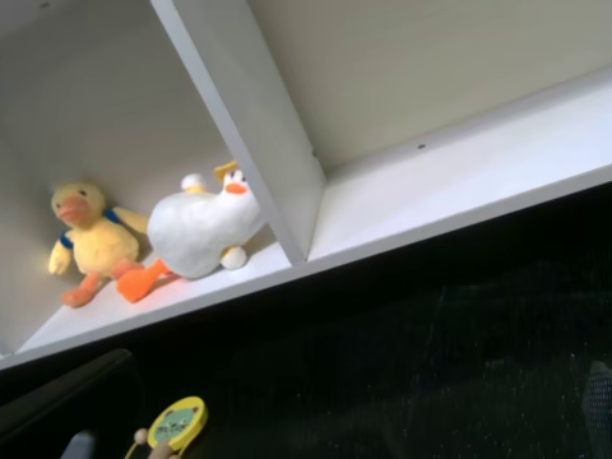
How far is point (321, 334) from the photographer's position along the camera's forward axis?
15.12 inches

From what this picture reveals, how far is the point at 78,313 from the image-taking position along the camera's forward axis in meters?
0.440

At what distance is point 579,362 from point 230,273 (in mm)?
266

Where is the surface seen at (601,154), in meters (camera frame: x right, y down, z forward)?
(0.202, -0.051, 0.269)

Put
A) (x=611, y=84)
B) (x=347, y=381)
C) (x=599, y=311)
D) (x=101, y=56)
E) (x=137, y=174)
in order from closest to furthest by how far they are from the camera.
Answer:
(x=599, y=311)
(x=347, y=381)
(x=611, y=84)
(x=101, y=56)
(x=137, y=174)

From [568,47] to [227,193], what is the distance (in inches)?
14.43

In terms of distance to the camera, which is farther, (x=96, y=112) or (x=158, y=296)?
(x=96, y=112)

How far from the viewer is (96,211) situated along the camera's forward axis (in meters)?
0.470

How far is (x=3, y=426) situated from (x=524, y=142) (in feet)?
1.215

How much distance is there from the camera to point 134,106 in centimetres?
44.4

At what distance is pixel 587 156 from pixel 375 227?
0.514ft

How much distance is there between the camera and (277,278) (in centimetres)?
33.6

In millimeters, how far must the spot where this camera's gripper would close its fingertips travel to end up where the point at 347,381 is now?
241

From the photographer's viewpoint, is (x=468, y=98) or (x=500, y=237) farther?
(x=468, y=98)

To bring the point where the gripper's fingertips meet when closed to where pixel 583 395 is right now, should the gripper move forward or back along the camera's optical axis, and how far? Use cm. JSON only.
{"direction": "back", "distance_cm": 2.1}

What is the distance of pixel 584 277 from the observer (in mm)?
300

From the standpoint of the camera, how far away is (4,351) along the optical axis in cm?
42.5

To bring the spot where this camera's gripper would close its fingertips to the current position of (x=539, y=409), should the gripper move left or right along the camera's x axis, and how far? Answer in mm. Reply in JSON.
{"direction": "right", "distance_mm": 132}

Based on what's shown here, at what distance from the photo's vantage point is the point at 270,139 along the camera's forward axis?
346mm

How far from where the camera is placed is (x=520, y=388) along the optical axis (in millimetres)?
254

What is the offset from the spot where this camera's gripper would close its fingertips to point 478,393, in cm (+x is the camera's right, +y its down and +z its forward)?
(10.5, 7.6, 16.5)

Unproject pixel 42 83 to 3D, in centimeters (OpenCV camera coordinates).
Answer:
(-26.6, -14.8, 44.4)

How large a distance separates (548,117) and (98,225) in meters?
0.465

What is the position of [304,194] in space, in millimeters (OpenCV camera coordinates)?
(-1, -32, 378)

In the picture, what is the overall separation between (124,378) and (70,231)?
43.4 centimetres

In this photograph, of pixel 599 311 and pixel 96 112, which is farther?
pixel 96 112

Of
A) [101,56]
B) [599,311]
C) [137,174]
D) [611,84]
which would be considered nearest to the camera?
[599,311]
